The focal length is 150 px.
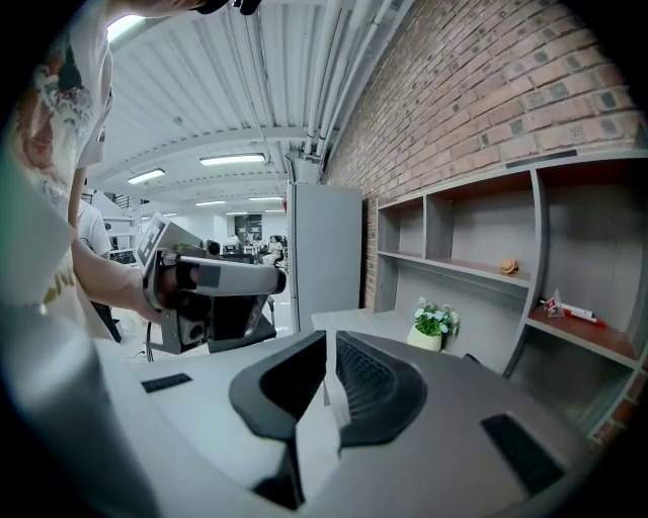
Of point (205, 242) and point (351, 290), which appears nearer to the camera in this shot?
point (205, 242)

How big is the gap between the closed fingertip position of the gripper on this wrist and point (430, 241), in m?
0.472

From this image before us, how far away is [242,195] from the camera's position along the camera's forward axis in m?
3.542

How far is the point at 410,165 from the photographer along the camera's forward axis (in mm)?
636

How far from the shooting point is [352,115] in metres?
1.294

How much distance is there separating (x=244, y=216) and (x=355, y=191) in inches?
136.97

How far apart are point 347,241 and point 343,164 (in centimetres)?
121.6

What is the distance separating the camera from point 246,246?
12.059 ft

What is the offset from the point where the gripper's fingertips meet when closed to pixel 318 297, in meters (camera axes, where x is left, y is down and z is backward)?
(0.072, 0.249, -1.030)

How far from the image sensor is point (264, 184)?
3636 millimetres

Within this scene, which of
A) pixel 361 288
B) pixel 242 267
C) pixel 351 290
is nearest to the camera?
pixel 242 267

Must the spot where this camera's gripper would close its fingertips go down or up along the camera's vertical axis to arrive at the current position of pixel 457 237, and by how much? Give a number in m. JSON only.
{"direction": "up", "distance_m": 0.124}

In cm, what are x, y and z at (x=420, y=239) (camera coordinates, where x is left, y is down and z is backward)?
(-39.9, -8.2, -60.9)

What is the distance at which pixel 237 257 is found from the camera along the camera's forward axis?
130.8cm

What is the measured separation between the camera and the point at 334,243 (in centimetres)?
109.9

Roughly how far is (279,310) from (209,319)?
8.049 ft

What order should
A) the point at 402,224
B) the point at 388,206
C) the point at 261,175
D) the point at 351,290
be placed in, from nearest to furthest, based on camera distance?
the point at 388,206 → the point at 402,224 → the point at 351,290 → the point at 261,175

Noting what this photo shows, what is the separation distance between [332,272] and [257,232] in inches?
128.73

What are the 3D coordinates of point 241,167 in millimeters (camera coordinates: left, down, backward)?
(2107, -2190, -3096)

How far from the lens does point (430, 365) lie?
0.179ft

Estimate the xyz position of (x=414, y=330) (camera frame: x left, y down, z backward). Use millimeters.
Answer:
(-319, 270, -499)

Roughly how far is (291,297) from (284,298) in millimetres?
1866

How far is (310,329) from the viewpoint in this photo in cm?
116.4

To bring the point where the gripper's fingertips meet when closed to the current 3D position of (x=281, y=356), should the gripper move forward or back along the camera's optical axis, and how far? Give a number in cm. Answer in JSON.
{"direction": "back", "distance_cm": 3.8}

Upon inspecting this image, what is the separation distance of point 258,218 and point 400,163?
3692 mm

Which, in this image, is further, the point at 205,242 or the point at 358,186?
the point at 358,186

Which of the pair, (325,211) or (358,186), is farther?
(358,186)
